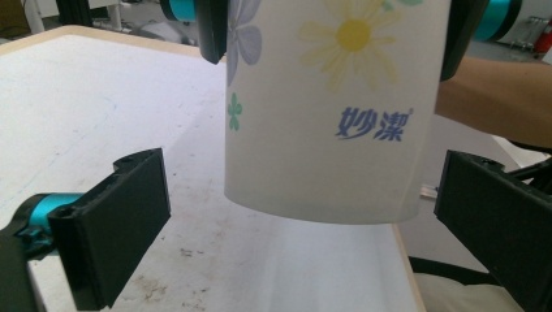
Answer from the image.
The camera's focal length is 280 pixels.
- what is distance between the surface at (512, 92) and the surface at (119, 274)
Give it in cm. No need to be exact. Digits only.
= 38
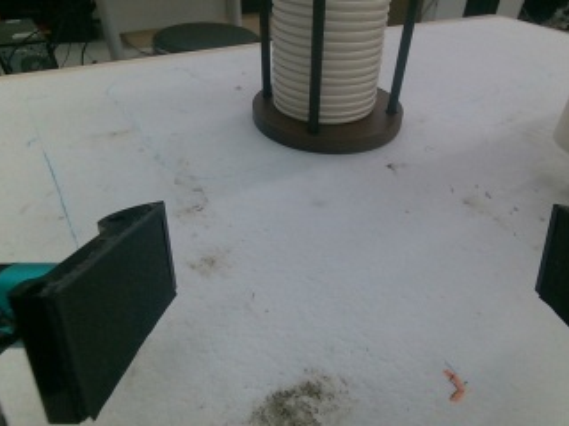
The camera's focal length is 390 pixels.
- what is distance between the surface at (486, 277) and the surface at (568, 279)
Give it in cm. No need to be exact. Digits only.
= 9
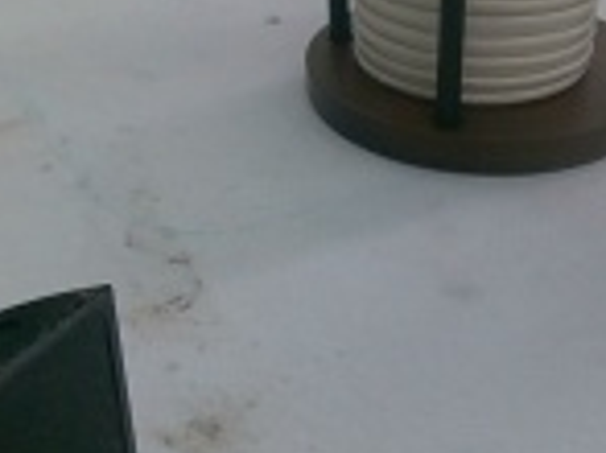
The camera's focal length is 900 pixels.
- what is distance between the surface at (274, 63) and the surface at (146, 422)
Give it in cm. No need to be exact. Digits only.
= 16
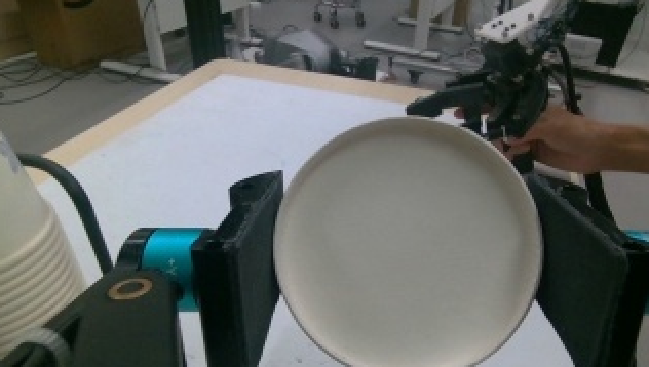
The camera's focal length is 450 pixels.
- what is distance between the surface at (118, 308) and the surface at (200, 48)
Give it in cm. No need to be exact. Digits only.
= 148
